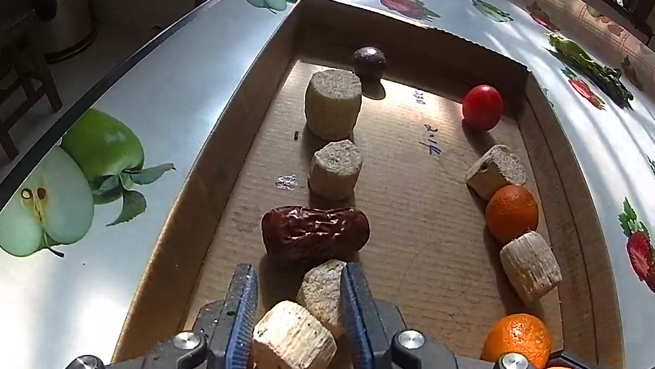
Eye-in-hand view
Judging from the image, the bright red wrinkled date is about 4.3 centimeters long.
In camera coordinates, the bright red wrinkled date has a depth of 13.0 centimeters.
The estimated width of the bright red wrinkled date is 1.9 centimeters.
